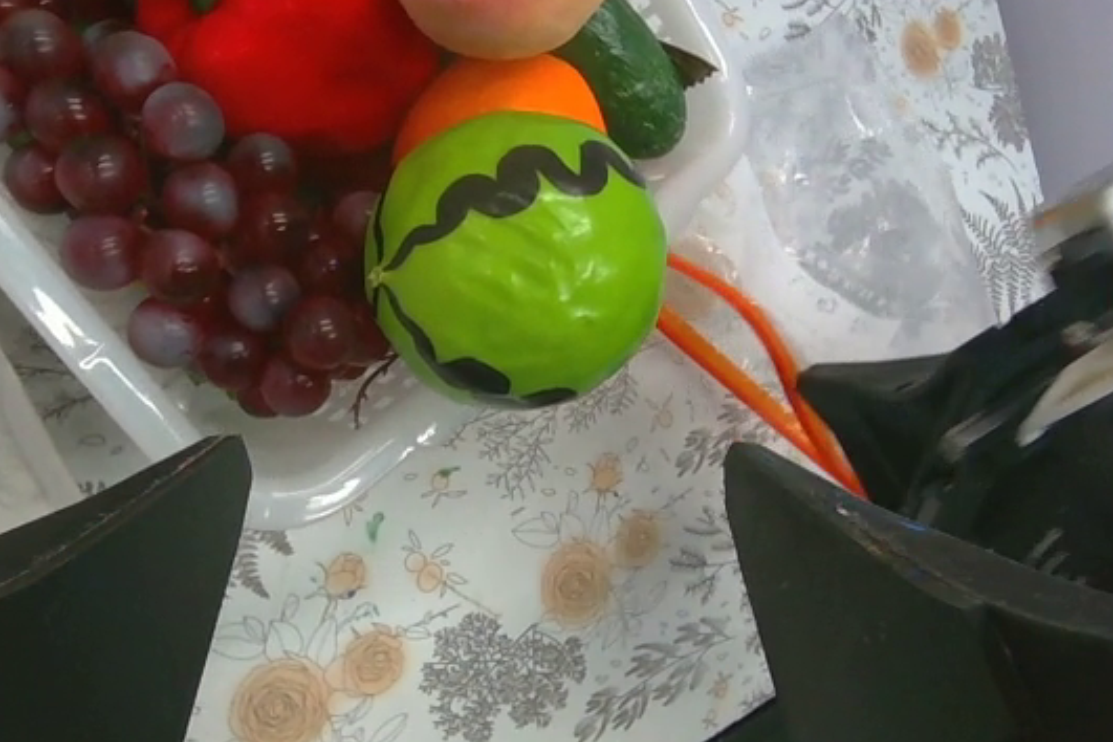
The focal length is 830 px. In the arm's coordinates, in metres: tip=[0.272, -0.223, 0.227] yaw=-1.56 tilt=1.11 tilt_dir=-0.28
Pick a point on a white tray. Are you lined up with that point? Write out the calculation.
White tray: at (313, 464)
Going straight down, the gripper lands at: (310, 470)
Offset right in the picture ≈ 0.001 m
Offset up in the picture ≈ 0.002 m
Picture right, in the arm's axes = (cos(yaw), sin(yaw)) = (cos(-1.56), sin(-1.56)) = (0.011, -1.000)
Picture up, in the arm's axes = (-sin(yaw), cos(yaw)) = (1.000, 0.011)
Move = offset right * picture right + offset up * picture up = 0.001 * (0.011, -1.000) + 0.002 * (1.000, 0.011) = (0.002, -0.001) m
New position = tip + move = (0.272, -0.223) + (0.002, -0.001) = (0.274, -0.224) m
Length of the move = sqrt(0.002^2 + (-0.001)^2) = 0.002 m
Lined up (within 0.02 m)? 0.002 < 0.02, so yes
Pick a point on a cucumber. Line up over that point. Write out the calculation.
Cucumber: at (640, 76)
Going straight down, the gripper lands at: (310, 470)
Offset right in the picture ≈ 0.117 m
Offset up in the picture ≈ 0.147 m
Picture right, in the arm's axes = (cos(yaw), sin(yaw)) = (cos(-1.56), sin(-1.56)) = (0.011, -1.000)
Picture up, in the arm's axes = (-sin(yaw), cos(yaw)) = (1.000, 0.011)
Move = offset right * picture right + offset up * picture up = 0.117 * (0.011, -1.000) + 0.147 * (1.000, 0.011) = (0.148, -0.115) m
New position = tip + move = (0.272, -0.223) + (0.148, -0.115) = (0.420, -0.338) m
Length of the move = sqrt(0.148^2 + (-0.115)^2) = 0.187 m
Lined up before the move (within 0.02 m)? 0.187 >= 0.02, so no
